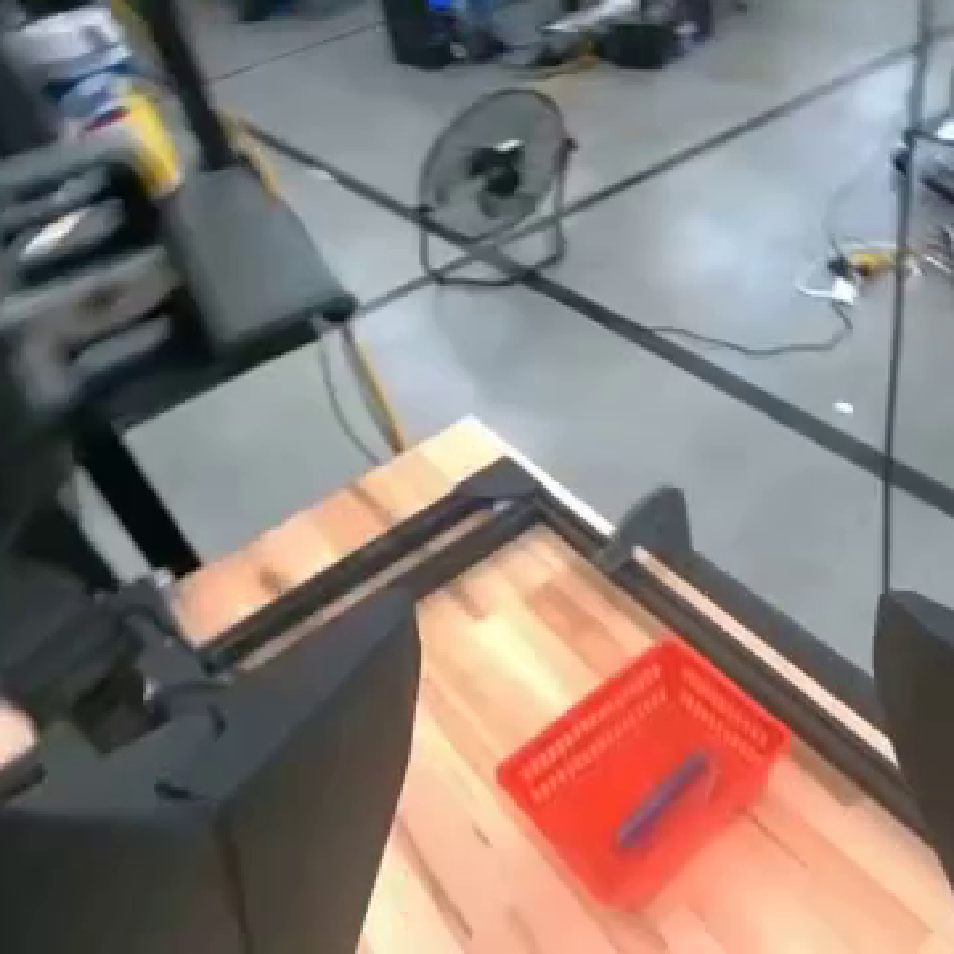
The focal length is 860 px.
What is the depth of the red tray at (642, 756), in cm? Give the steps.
Actual span ≈ 11.6 cm
Opposite edges: (583, 700), (713, 839)
Span in pixels = √((713 − 583)² + (839 − 700)²) = 190 px
Depth = focal length × actual span ÷ span in pixels = 860 × 11.6 ÷ 190 = 52.5 cm
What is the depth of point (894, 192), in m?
2.939
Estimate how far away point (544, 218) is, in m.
3.087
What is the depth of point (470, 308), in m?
2.806
